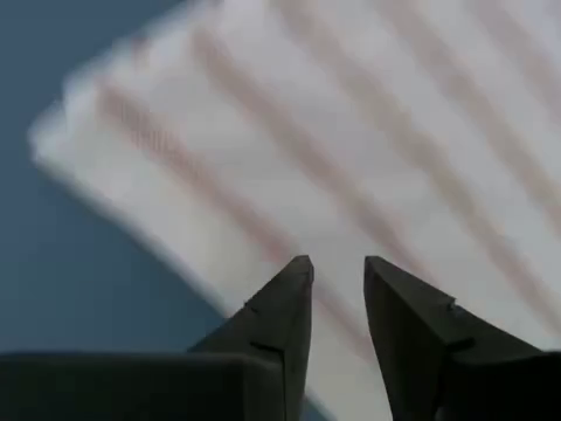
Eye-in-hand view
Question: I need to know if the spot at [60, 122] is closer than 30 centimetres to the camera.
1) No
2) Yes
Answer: 2

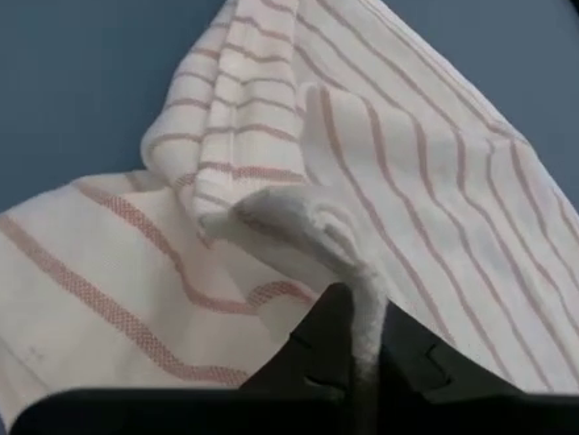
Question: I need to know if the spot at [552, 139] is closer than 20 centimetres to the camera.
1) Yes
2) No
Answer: 2

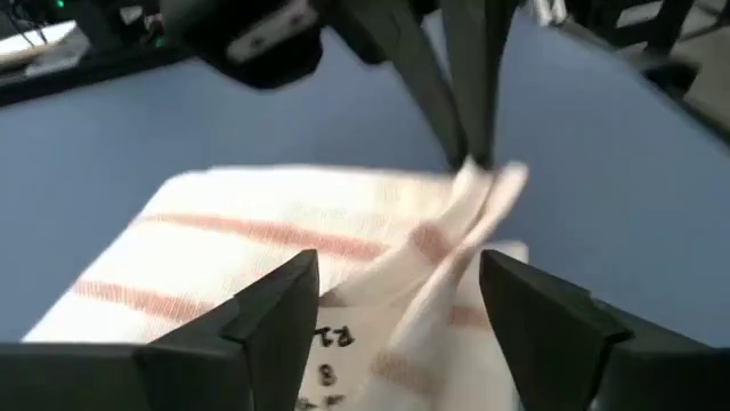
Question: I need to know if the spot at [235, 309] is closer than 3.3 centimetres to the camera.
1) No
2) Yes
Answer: 1

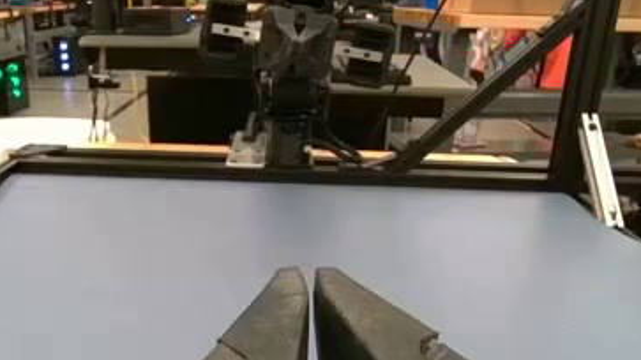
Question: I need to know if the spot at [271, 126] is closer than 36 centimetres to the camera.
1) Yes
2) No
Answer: 2

